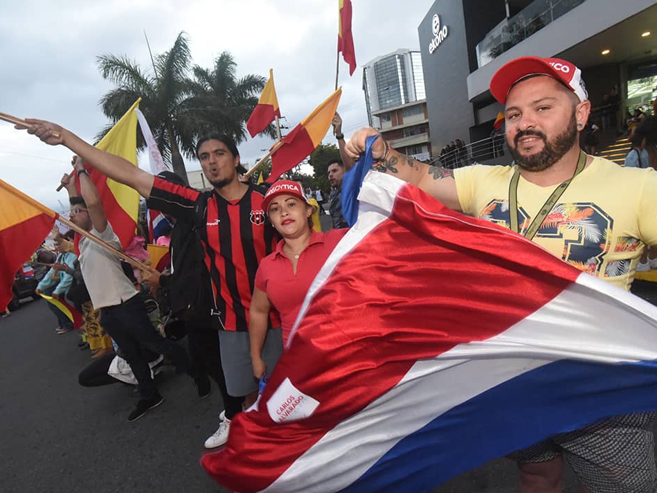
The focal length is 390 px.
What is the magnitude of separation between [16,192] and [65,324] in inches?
255

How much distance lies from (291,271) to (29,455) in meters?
3.46

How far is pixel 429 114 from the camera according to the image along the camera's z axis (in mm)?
29768

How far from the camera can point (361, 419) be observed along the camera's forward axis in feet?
5.31

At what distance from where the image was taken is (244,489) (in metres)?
1.81

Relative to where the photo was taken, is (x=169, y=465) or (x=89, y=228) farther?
(x=89, y=228)

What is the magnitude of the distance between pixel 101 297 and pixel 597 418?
3.92 metres

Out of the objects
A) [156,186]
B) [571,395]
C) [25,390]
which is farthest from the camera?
[25,390]

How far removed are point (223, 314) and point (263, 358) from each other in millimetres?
436

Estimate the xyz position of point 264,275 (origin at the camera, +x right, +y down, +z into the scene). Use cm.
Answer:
(-38, 18, 229)

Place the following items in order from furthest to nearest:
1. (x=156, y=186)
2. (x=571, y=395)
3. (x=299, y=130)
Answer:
(x=299, y=130), (x=156, y=186), (x=571, y=395)

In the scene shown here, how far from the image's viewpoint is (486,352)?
1417 mm

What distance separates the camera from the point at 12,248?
323 centimetres

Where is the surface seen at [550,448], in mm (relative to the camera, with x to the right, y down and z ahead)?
(927, 841, 1562)

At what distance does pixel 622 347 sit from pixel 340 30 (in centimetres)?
364

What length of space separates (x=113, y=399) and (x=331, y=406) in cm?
407

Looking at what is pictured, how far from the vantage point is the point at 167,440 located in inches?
136

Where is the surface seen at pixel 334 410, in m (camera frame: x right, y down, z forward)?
(0.03, 0.68, 1.59)

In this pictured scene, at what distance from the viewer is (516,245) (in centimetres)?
130

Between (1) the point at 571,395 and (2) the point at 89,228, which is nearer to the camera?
(1) the point at 571,395

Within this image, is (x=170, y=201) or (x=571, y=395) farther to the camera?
(x=170, y=201)

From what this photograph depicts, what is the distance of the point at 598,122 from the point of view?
51.8 ft

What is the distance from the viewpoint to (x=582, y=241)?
4.48 ft
